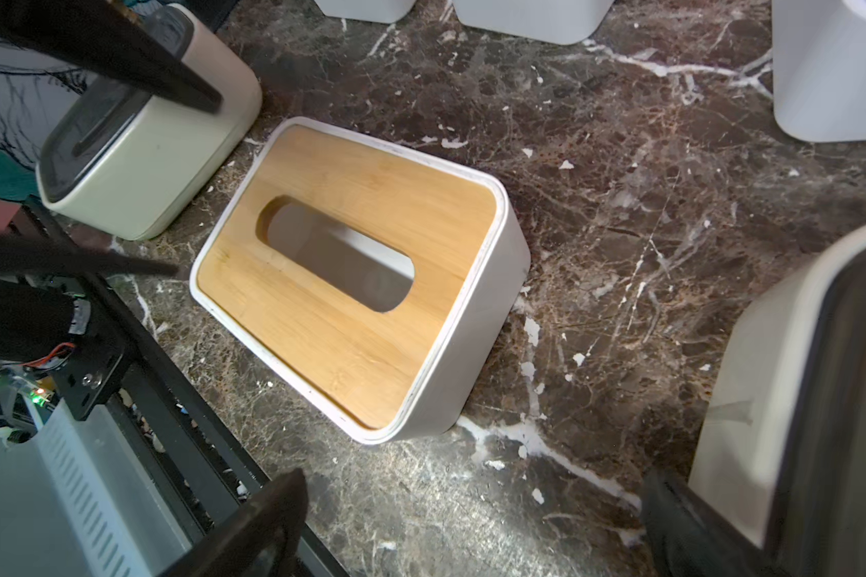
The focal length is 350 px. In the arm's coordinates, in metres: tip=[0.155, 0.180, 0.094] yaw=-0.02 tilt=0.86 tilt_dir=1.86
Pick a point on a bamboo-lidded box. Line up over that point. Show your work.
Bamboo-lidded box: pixel (303, 285)
Spot straight below the gripper: (530, 461)
Gap right in the image ≈ -0.103 m
Gap up in the image ≈ 0.078 m
Image right, in the arm's axes = (cos(yaw), sin(yaw)) = (cos(-0.02), sin(-0.02)) = (1.000, -0.020)
Image up, in the arm's axes = (-sin(yaw), cos(yaw)) = (0.020, 1.000)
Move = gap right * image right + gap up * image up = -0.103 * (1.000, -0.020) + 0.078 * (0.020, 1.000) = (-0.101, 0.080) m
Target = tip + move = (0.155, 0.180) + (-0.101, 0.080) = (0.054, 0.260) m
Distance to move = sqrt((-0.101)^2 + 0.080^2) = 0.129 m
Lined up before moving (within 0.02 m)? 0.129 >= 0.02, so no
